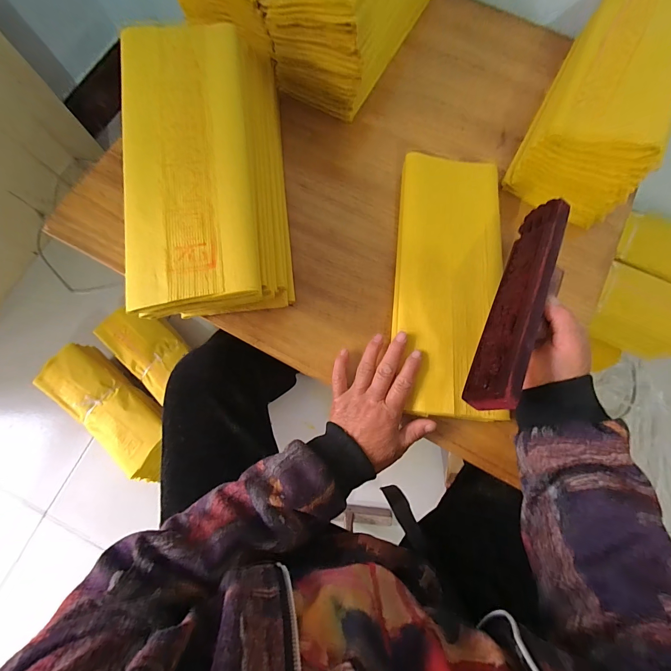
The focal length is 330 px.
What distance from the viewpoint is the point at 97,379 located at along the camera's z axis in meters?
0.703

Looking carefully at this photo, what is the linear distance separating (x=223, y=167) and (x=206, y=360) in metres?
0.228

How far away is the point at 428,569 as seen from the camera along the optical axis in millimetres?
321

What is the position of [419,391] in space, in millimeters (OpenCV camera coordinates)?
(91, 60, 351)

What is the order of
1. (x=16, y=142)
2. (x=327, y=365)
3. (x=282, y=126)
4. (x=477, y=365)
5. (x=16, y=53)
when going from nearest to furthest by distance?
(x=477, y=365)
(x=327, y=365)
(x=282, y=126)
(x=16, y=53)
(x=16, y=142)

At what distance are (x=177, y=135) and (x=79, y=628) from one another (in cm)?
39.7

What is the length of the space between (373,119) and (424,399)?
0.400 meters

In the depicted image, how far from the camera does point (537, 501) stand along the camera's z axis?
0.288 m

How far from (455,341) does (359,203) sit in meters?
0.223

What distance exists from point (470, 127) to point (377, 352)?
0.362 meters

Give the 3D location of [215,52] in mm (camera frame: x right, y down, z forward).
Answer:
(-129, -307, 352)

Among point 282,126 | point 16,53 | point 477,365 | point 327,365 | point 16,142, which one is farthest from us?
point 16,142

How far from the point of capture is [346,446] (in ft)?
1.106

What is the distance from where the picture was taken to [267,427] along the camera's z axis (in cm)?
47.9

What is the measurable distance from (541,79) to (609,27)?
0.274 ft

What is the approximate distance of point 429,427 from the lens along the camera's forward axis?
34.4 centimetres

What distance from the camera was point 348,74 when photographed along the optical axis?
0.411 meters

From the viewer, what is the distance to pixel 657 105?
349mm

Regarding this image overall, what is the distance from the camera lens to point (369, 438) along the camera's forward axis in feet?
1.102

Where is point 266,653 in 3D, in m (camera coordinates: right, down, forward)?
(-0.036, 0.164, 0.168)

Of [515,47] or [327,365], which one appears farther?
[515,47]

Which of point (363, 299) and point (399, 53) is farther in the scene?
point (399, 53)

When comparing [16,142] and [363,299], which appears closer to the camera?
[363,299]
